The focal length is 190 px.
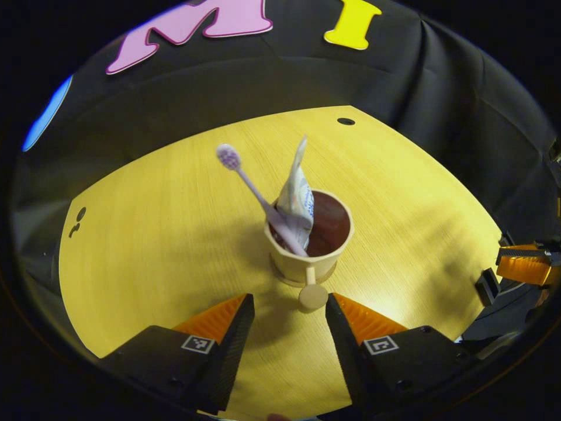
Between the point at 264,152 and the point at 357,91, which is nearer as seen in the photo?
the point at 264,152

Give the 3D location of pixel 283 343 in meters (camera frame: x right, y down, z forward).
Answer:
(0.001, 0.176, 0.167)

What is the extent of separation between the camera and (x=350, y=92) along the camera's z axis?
0.464m

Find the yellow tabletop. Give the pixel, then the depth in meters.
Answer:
(152, 234), 0.263 meters

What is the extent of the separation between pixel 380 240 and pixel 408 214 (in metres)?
0.089

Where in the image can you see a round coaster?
(283, 279)

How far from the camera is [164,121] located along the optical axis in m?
0.342

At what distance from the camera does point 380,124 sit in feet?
1.515

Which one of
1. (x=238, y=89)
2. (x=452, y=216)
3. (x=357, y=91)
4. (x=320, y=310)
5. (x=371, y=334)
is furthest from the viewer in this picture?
(x=357, y=91)

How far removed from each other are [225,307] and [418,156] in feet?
1.717

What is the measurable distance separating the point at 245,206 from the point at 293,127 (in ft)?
0.927

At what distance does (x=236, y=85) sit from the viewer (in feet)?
1.117

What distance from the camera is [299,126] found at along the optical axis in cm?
43.8

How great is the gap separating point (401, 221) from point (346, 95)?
1.643 ft

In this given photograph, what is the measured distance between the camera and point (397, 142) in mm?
404

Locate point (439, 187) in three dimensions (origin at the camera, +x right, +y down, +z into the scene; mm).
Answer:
(355, -61, 305)

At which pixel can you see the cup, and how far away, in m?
(314,244), 0.228 m

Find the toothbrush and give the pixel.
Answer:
(260, 199)

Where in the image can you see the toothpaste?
(297,199)

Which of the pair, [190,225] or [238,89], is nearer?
[190,225]

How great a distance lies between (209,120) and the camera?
1.342 feet

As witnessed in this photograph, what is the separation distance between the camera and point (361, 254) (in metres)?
0.234

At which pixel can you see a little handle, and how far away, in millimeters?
[312,292], 125 millimeters
